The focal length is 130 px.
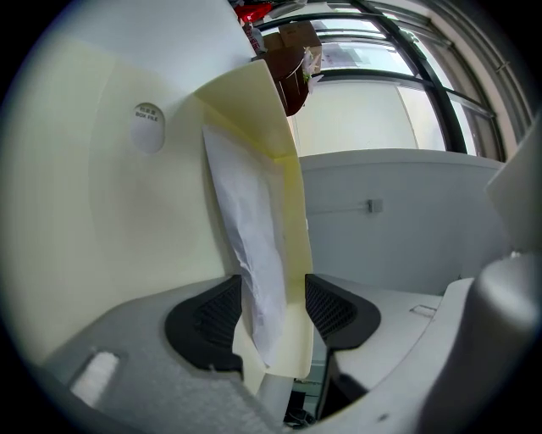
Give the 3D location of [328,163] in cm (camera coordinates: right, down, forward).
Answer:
(34.8, -32.8, 73.1)

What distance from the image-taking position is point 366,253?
0.749 m

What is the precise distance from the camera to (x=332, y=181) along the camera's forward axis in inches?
29.73

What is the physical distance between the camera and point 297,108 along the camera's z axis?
23.8 cm

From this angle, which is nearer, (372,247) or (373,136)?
(372,247)

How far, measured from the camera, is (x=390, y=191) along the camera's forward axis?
2.131 ft

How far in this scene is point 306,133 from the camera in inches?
41.08

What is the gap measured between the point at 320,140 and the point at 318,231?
81.9 centimetres

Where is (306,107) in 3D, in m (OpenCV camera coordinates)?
(0.328, -1.054, 1.005)

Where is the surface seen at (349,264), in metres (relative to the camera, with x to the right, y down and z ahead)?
(0.544, 0.350, 0.794)

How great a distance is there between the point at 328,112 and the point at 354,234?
111.2 cm

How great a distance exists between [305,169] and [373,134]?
2.713ft

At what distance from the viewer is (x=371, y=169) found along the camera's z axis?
0.670 m

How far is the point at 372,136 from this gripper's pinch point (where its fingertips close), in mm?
1401

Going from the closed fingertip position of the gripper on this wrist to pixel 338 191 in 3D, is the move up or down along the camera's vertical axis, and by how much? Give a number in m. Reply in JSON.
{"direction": "up", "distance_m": 0.203}

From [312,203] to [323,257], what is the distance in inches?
15.05

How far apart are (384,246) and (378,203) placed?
0.301 m

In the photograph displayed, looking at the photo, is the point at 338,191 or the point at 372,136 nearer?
the point at 338,191

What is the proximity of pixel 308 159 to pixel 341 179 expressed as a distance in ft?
0.799

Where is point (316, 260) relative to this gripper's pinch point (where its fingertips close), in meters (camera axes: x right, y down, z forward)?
(0.305, 0.269, 0.749)

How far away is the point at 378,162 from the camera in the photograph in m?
0.640

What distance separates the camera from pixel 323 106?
3.136 ft

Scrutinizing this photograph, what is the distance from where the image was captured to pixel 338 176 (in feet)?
2.427
